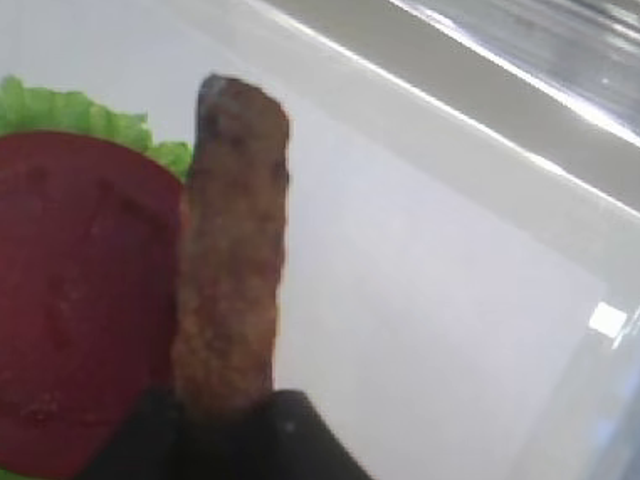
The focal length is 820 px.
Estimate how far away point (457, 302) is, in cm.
24.4
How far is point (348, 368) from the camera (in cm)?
24.0
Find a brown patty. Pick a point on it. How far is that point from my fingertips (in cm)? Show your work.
Where the fingertips would meet: at (223, 451), depth ≈ 12.2 cm
Brown patty: at (229, 301), depth ≈ 11.7 cm
Forward = object depth - fingertip depth = 11.7 - 12.2 = -0.5 cm
Right of the fingertips ≈ 0.1 cm
Down from the fingertips ≈ -2.3 cm
Distance = sqrt(forward^2 + right^2 + down^2) = sqrt((-0.5)^2 + 0.1^2 + (-2.3)^2) = 2.4 cm
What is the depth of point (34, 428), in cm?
20.1
